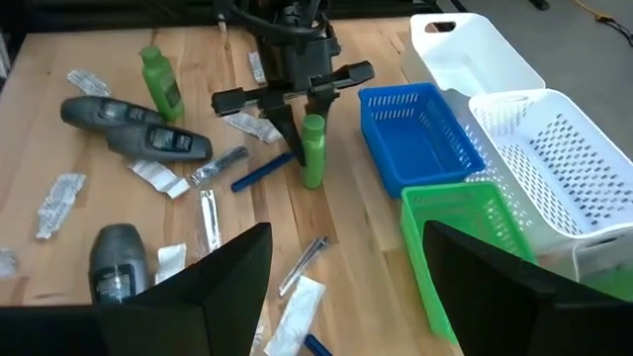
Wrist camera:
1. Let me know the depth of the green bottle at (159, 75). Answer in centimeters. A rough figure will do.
About 38 centimeters
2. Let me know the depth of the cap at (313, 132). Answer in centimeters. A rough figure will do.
About 33 centimeters
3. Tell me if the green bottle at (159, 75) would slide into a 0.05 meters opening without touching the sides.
Yep
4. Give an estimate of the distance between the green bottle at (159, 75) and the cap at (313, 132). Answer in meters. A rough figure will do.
About 0.21 meters
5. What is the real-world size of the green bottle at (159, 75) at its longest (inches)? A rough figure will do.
About 4 inches
